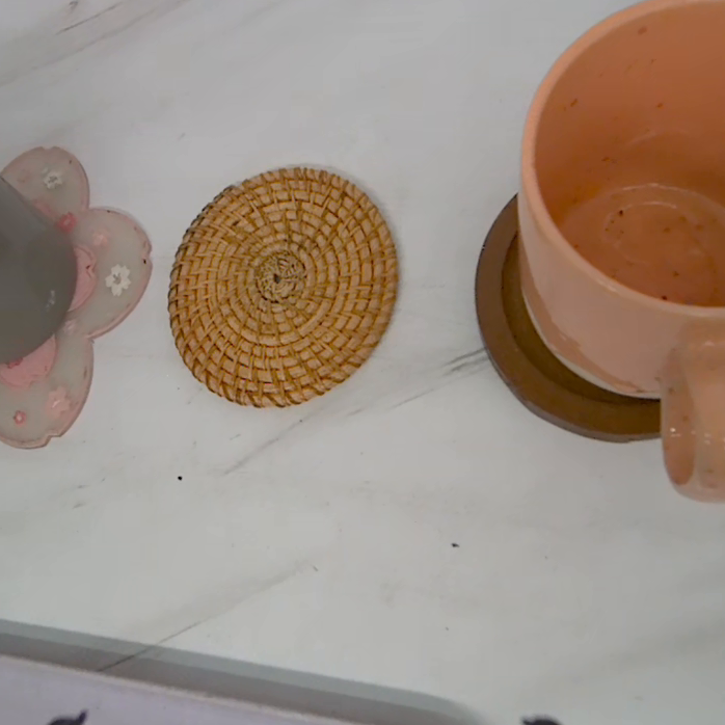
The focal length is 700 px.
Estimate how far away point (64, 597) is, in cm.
30.5
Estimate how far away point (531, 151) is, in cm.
18.9
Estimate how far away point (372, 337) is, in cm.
29.3
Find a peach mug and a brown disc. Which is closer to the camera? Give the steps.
Peach mug: at (721, 149), depth ≈ 23.0 cm
Brown disc: at (285, 274), depth ≈ 31.2 cm
Depths: 23.0 < 31.2
Closer to the camera: peach mug
